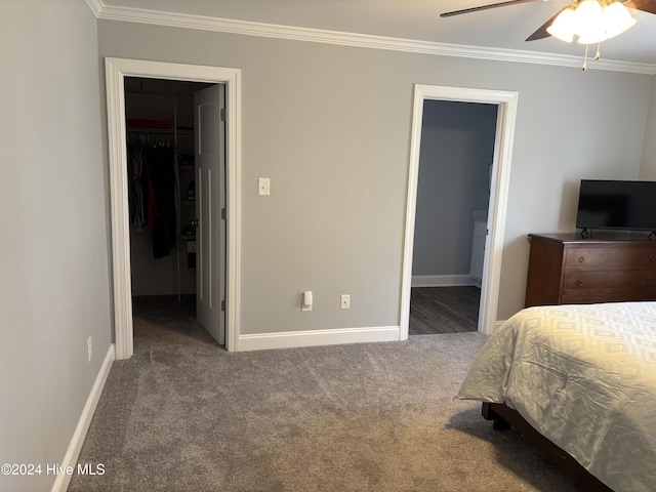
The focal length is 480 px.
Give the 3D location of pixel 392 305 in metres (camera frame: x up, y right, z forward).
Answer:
(-0.49, 0.52, 3.94)

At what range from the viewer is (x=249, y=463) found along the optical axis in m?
2.29

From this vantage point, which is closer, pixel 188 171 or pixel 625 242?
pixel 625 242

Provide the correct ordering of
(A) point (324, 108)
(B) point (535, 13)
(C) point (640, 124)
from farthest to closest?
(C) point (640, 124)
(A) point (324, 108)
(B) point (535, 13)

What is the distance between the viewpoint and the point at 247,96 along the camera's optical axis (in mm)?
3350

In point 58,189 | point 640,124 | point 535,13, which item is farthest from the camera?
point 640,124

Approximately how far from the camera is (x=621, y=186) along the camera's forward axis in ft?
12.9

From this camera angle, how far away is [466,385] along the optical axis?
2.64 m

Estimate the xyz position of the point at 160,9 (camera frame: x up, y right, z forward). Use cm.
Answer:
(149, -106, 304)

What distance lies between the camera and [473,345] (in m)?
3.92

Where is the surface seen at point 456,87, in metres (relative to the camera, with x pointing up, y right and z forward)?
(1.23, 1.00, 3.72)

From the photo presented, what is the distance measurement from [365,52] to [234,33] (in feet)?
3.10

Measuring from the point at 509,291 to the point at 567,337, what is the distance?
6.70 ft

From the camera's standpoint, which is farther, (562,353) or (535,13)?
(535,13)

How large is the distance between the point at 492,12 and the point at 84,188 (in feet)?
8.32

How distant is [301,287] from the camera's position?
3.71 m

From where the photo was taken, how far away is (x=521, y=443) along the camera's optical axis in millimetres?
2549

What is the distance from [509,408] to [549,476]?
36cm

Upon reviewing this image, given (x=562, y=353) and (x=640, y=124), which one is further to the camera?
(x=640, y=124)

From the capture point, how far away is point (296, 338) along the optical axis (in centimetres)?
376

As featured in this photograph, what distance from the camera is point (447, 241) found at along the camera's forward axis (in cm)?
580

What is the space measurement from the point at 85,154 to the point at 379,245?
2.16m

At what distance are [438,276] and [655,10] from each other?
406 cm
